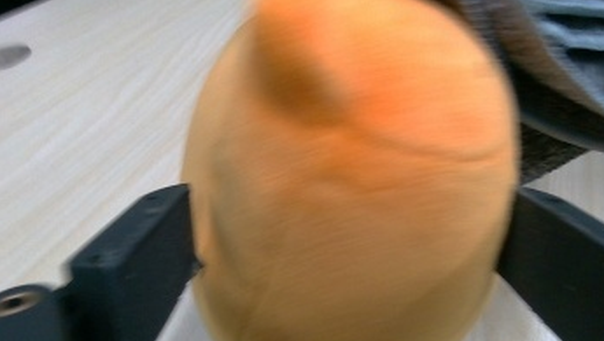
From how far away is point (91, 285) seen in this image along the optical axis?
61 millimetres

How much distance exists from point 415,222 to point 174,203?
1.93 inches

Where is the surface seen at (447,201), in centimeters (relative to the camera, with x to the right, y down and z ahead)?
(2.7, 0.6, 7.1)

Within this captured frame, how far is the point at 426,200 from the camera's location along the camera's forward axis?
7.0 cm

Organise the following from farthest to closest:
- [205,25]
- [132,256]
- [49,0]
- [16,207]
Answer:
[49,0] > [205,25] > [16,207] > [132,256]

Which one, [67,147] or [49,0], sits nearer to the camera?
[67,147]

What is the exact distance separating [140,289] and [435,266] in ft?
0.176

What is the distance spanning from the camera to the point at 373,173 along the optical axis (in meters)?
0.069

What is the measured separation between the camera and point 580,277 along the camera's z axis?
2.56 inches

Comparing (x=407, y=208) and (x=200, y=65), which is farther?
(x=200, y=65)

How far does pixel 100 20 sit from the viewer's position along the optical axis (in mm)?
415

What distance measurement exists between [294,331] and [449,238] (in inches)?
1.40

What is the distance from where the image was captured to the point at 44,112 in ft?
0.960

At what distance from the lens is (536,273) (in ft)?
0.244

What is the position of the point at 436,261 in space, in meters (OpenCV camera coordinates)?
(0.026, 0.017, 0.071)

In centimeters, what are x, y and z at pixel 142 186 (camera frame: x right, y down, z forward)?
(-9.6, 1.0, 23.1)

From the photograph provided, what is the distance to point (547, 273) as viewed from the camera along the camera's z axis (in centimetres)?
7.2

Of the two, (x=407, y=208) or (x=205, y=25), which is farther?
(x=205, y=25)

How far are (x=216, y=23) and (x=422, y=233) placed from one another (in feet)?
1.239

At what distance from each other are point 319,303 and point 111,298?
0.036 m

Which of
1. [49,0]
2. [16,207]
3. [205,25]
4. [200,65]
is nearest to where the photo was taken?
[16,207]

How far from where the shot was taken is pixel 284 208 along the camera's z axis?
0.071 meters

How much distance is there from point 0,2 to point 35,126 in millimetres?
1894
